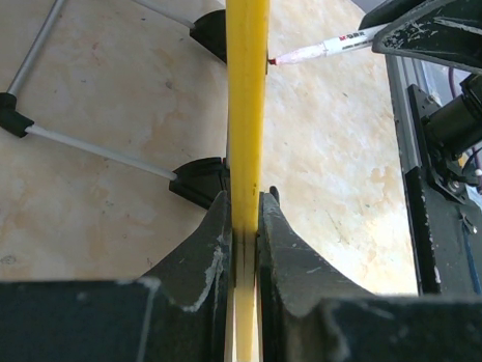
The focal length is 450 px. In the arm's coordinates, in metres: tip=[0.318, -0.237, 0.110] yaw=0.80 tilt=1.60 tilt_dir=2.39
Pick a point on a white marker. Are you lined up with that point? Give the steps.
White marker: pixel (356, 40)
Going straight down, the gripper lands at: (127, 309)
Offset right in the image ~ 0.067 m
Offset up in the image ~ 0.131 m
Image right, in the arm's axes = (cos(yaw), sin(yaw)) = (cos(0.80), sin(0.80)) = (0.697, 0.717)
Image up, in the arm's axes = (-sin(yaw), cos(yaw)) = (-0.717, 0.697)
Move = offset right * image right + offset up * image up = 0.067 * (0.697, 0.717) + 0.131 * (-0.717, 0.697) = (-0.047, 0.139) m
Goal = tip + move = (0.318, -0.237) + (-0.047, 0.139) = (0.271, -0.098) m
Length of the move = sqrt((-0.047)**2 + 0.139**2) = 0.147 m
Lined up (within 0.02 m)? 0.147 >= 0.02, so no
